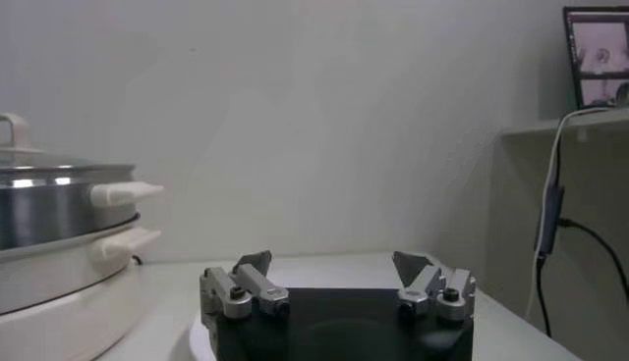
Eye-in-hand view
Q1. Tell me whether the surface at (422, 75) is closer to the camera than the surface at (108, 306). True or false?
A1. false

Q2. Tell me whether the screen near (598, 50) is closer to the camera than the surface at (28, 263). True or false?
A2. false

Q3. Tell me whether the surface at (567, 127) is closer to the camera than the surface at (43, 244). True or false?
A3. false

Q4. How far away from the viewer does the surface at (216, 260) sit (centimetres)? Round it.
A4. 71 cm

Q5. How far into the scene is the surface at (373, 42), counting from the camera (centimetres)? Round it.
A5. 71 cm

